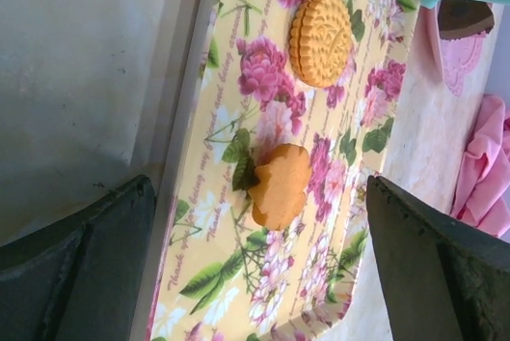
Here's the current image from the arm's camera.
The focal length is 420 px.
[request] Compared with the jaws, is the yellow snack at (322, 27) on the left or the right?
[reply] right
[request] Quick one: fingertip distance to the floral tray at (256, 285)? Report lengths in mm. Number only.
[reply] 102
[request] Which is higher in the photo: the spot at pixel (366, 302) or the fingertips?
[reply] The fingertips
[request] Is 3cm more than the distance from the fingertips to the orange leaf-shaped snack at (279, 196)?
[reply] No
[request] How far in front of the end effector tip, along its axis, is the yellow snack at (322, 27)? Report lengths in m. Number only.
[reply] 0.090
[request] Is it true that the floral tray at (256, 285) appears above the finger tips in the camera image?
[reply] No
